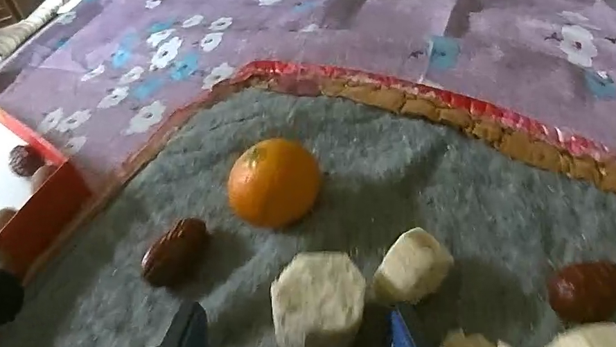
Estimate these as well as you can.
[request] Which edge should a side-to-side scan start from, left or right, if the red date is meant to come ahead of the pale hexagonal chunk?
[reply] Left
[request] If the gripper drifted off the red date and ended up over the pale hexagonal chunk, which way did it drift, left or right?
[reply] Right
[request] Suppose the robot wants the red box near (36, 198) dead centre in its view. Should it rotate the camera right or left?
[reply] Left
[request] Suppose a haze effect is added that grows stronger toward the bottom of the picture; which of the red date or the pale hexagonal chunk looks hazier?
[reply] The pale hexagonal chunk
